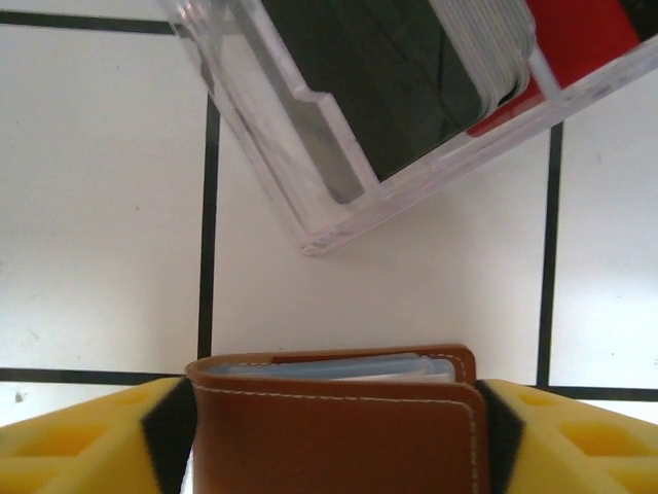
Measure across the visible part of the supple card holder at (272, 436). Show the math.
True span ≈ 6.2 cm
Edge pixels: (197, 431), (486, 418)
Apparent span = √((486 - 197)² + (431 - 418)²) = 289 px
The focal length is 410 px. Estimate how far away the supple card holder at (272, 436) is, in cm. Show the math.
Depth = focal length × true span / apparent span = 410 × 6.2 / 289 = 8.8 cm
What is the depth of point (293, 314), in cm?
11.7
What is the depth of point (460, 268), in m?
0.118
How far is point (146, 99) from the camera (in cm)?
11.4
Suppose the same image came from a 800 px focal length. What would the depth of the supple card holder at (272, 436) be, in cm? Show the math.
Depth = focal length × true span / apparent span = 800 × 6.2 / 289 = 17.2 cm
